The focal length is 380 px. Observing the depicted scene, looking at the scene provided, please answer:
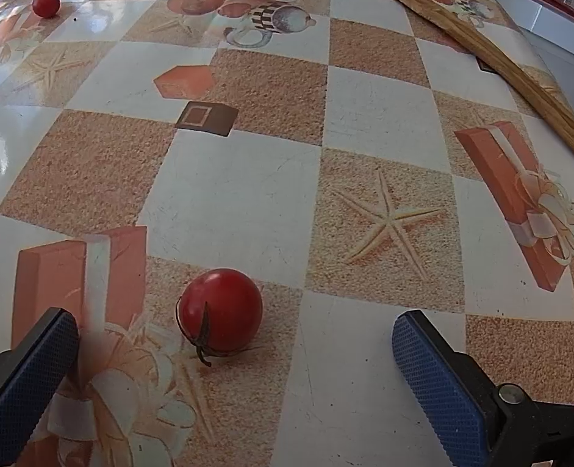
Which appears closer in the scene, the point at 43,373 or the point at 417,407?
the point at 43,373

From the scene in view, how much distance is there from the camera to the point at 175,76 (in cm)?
17.6

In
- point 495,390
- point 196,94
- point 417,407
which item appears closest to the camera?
point 495,390

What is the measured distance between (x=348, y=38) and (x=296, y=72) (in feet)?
0.19

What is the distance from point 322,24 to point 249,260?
0.18m

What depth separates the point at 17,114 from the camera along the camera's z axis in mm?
151

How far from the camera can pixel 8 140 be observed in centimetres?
14.1

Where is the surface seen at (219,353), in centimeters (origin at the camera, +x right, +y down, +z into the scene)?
(-1.8, 3.4, 10.1)

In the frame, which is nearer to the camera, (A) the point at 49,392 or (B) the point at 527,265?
(A) the point at 49,392

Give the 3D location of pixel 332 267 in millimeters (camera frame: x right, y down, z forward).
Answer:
(16, 12, 129)

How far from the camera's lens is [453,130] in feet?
0.58

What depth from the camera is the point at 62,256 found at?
117 mm

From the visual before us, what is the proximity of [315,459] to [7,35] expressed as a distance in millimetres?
316

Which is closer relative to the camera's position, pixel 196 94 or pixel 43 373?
pixel 43 373

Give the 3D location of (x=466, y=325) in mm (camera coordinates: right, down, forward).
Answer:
(65, 33, 123)

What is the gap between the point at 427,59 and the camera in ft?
0.70

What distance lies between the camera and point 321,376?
10.9 cm

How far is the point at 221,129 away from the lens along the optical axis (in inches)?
6.18

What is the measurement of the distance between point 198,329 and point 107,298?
0.125ft

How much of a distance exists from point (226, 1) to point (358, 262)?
20.9cm

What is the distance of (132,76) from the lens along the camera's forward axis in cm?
17.3

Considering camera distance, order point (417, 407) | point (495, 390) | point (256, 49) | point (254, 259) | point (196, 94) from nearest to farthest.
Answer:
point (495, 390), point (417, 407), point (254, 259), point (196, 94), point (256, 49)

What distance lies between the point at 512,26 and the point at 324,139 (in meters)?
0.27
